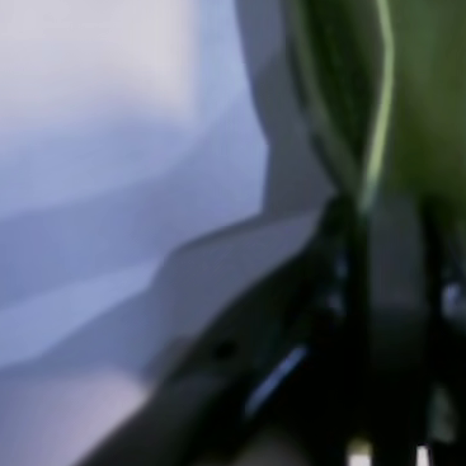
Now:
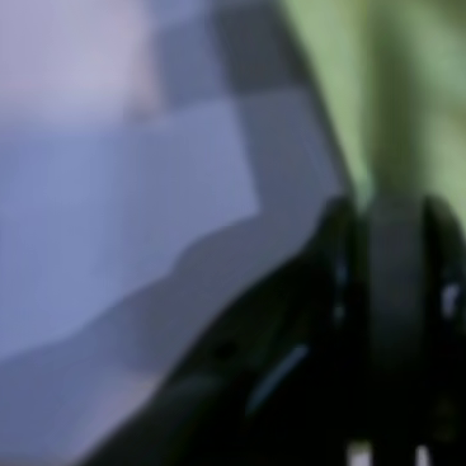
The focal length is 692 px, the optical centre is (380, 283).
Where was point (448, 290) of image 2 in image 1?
on the gripper
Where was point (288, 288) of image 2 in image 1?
on the gripper
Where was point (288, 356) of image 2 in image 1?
on the gripper
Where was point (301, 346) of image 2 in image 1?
on the gripper
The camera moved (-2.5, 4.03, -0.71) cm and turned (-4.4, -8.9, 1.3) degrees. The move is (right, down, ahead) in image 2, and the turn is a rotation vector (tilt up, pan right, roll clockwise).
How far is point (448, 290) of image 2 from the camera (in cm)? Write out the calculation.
In image 1: it moves with the camera, so can't triangulate
Estimated depth ≈ 9.6 cm
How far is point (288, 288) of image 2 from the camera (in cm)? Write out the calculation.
In image 1: it moves with the camera, so can't triangulate
Estimated depth ≈ 9.6 cm
